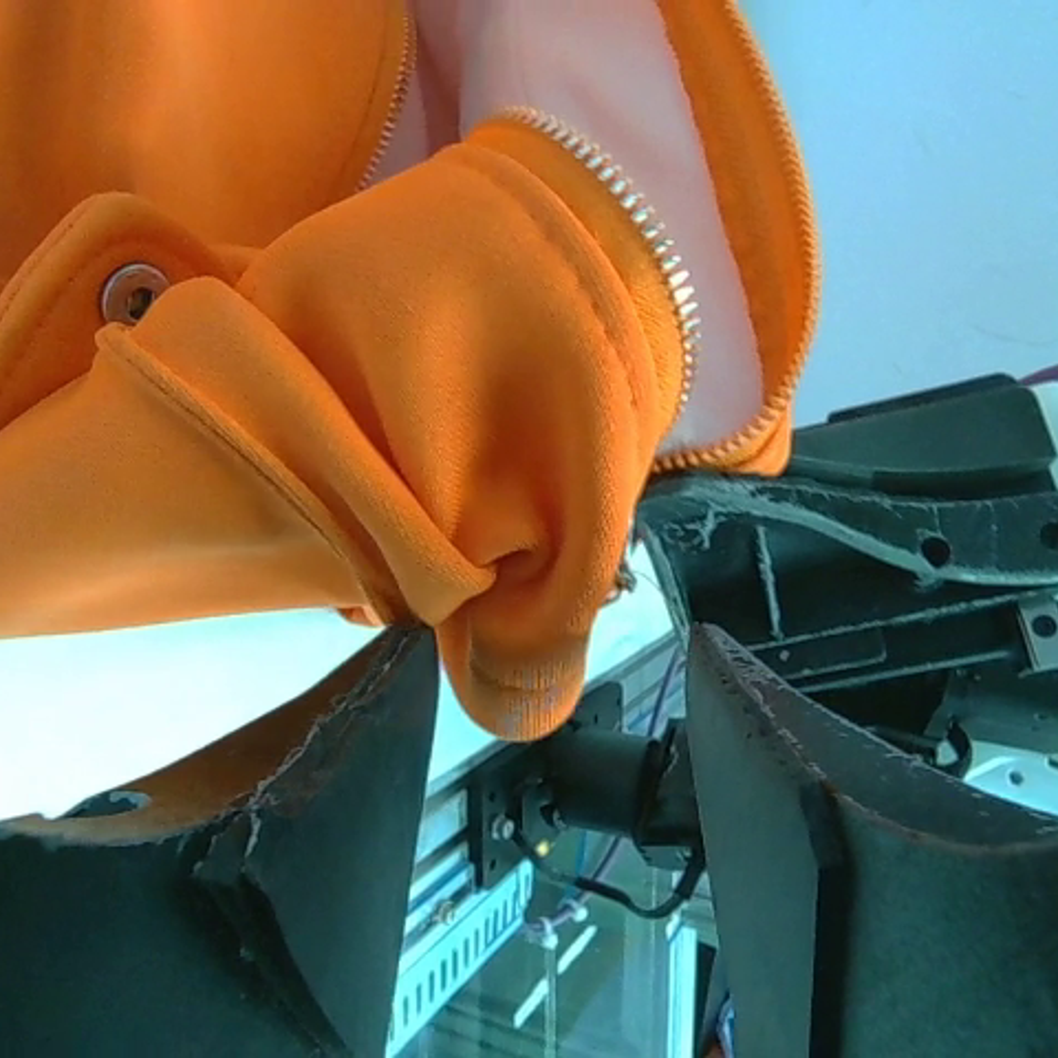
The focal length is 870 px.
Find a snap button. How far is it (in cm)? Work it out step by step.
Position in the image: (133, 289)
Opposite edges: (105, 321), (151, 264)
Size in pixels = √((151 − 105)² + (321 − 264)²) = 73 px
True size ≈ 1.4 cm
Distance from the camera = focal length × true size / size in pixels = 870 × 1.4 / 73 = 16.7 cm
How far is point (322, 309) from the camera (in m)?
0.137
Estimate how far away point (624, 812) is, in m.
0.505
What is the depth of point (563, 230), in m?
0.134
